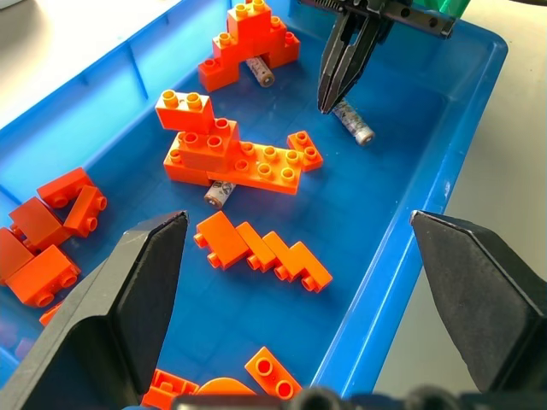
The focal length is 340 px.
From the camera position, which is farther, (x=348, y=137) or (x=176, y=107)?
(x=348, y=137)

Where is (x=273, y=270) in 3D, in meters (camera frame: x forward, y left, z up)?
(0.199, 0.000, -0.037)

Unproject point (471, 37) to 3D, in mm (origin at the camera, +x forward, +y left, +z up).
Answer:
(247, -148, 127)

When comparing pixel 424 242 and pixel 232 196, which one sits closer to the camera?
pixel 424 242

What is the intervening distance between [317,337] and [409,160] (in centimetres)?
14.3

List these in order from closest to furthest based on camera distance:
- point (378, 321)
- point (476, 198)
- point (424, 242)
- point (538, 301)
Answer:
point (538, 301), point (424, 242), point (378, 321), point (476, 198)

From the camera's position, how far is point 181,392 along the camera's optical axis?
0.522 ft

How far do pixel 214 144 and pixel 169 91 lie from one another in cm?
3.9

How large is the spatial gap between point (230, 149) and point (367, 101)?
0.429ft

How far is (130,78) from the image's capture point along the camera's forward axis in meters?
0.223

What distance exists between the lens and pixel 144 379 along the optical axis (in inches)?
2.77

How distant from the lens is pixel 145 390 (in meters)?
0.071

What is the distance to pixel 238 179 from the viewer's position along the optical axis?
0.207m

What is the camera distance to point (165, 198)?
217 mm

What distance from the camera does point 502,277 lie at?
0.065 m

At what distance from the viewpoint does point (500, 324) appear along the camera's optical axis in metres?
0.066

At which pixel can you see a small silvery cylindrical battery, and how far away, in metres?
(352,121), 0.242 metres

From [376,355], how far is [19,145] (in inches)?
8.02
